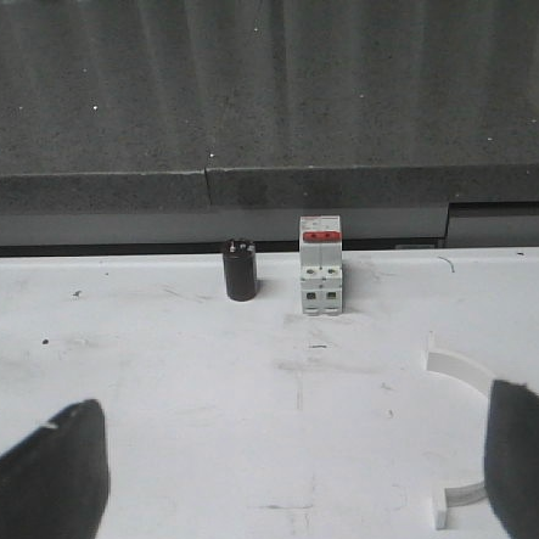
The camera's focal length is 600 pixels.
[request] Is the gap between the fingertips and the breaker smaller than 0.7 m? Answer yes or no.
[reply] Yes.
